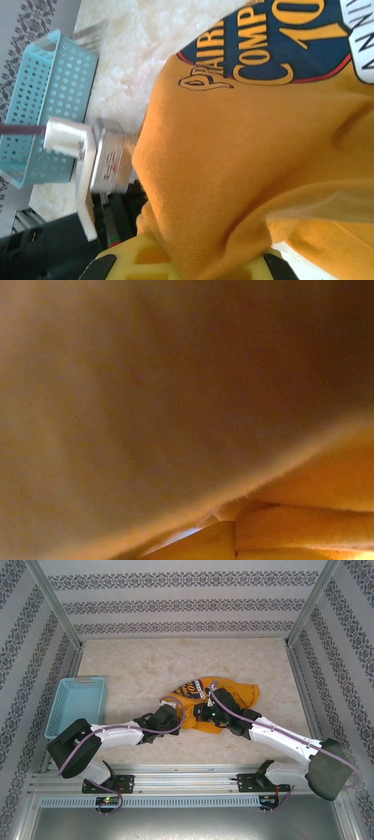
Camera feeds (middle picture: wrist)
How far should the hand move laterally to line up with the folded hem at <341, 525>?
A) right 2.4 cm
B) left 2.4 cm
A
